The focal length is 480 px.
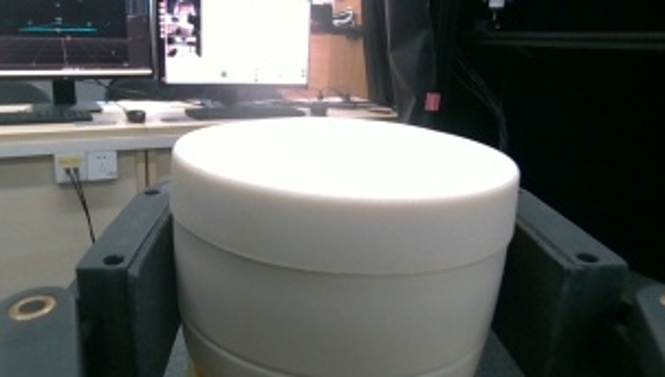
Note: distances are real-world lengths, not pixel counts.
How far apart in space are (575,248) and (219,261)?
0.053 metres

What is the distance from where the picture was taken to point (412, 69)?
1.453 m

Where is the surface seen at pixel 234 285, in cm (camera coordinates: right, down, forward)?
(-1.3, 1.3, 6.4)

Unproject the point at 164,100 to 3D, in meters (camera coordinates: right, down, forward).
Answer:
(-0.655, -0.342, 1.793)

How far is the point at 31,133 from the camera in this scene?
3.948ft

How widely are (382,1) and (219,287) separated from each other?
1.779 metres

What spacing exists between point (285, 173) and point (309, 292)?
0.053ft

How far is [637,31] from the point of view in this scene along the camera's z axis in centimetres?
107.7

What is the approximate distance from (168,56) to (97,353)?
5.522 feet

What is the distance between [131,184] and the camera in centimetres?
139.0

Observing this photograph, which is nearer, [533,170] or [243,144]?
[243,144]

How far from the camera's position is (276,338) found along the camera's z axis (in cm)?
6.3

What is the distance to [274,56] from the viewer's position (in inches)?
70.06

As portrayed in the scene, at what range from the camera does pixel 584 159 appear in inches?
52.52

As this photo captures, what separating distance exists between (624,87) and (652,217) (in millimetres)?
317

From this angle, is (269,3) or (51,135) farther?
(269,3)

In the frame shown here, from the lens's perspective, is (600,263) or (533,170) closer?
(600,263)

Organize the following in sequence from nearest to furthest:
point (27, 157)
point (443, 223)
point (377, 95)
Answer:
point (443, 223), point (27, 157), point (377, 95)

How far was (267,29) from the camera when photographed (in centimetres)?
174.0

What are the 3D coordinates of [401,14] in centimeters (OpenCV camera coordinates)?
(20.1, -51.5, 143.5)

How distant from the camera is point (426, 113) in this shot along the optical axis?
1486mm

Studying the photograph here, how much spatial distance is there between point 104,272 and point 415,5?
4.832ft

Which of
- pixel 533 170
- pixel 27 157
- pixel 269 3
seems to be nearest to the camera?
pixel 27 157
